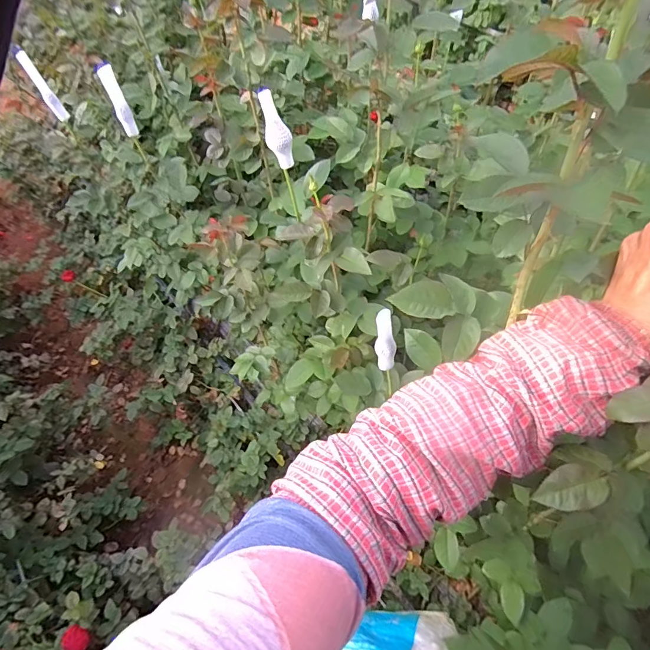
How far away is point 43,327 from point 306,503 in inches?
81.78

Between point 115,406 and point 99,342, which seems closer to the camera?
point 99,342

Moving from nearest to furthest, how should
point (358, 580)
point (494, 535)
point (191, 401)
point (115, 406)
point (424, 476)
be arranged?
point (358, 580)
point (424, 476)
point (494, 535)
point (191, 401)
point (115, 406)

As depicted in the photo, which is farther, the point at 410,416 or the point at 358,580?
the point at 410,416

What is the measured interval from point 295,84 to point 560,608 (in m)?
0.910

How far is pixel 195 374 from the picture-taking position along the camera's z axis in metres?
1.339

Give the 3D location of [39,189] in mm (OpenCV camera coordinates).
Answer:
(-1287, -612, 1865)

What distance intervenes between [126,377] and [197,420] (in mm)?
562

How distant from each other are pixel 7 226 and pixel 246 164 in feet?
7.646

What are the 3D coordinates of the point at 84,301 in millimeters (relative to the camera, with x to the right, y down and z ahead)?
(-960, -93, 1650)

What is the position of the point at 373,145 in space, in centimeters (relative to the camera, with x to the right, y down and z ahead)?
(6.5, -24.1, 55.7)

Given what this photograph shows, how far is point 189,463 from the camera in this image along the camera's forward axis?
4.895 feet

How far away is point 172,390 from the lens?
4.381 feet

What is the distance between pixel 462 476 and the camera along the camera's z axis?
0.956 ft

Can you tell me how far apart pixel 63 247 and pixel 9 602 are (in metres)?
1.480

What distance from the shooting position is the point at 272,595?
0.705ft

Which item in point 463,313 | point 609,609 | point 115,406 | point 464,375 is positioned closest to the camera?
point 464,375

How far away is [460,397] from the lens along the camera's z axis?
297 mm

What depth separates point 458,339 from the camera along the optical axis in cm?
33.6

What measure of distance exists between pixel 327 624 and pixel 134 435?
157.6cm

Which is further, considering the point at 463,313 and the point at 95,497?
the point at 95,497

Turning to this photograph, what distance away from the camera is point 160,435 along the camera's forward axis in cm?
148.2

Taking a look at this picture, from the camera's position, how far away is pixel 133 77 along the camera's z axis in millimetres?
968
